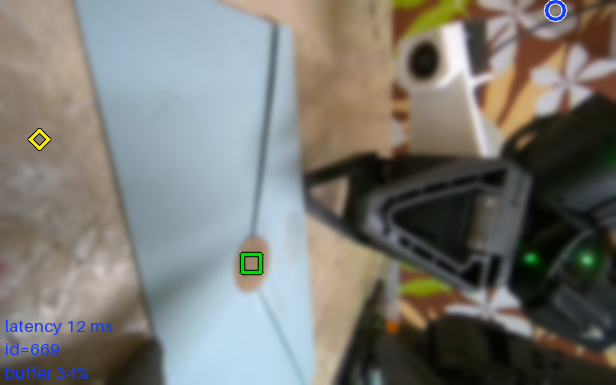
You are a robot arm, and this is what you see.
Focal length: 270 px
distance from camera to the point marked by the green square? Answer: 14 centimetres.
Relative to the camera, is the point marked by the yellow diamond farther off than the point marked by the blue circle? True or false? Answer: False.
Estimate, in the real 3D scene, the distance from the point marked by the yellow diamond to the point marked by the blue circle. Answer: 64 centimetres.
